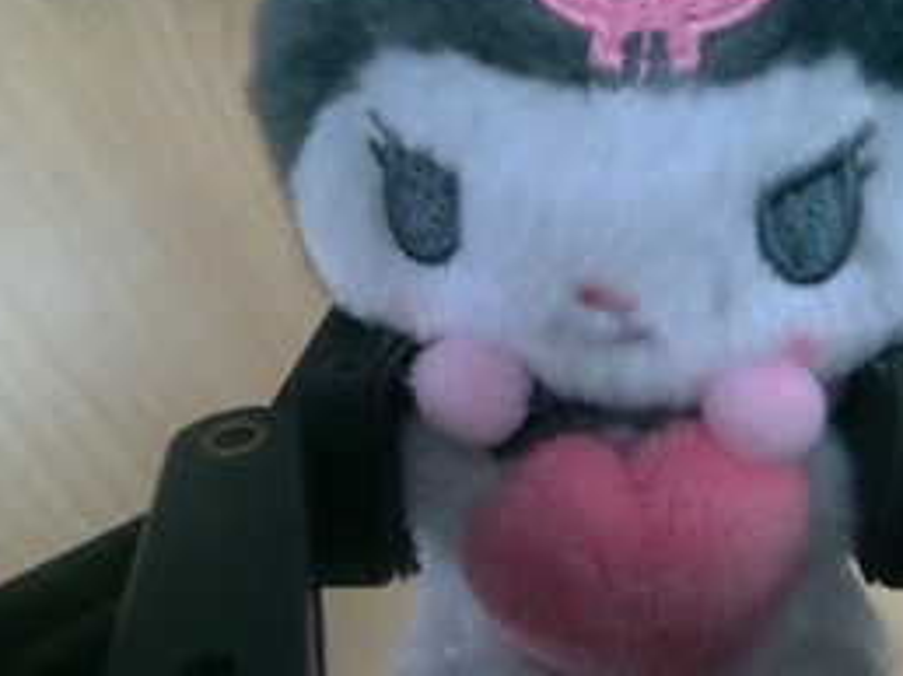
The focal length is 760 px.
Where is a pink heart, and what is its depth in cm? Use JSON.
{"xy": [631, 551], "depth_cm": 6.8}
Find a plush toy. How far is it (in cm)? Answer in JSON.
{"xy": [659, 89], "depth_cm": 6.3}
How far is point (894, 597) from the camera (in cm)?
23.4
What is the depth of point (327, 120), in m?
0.070
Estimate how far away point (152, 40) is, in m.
0.224
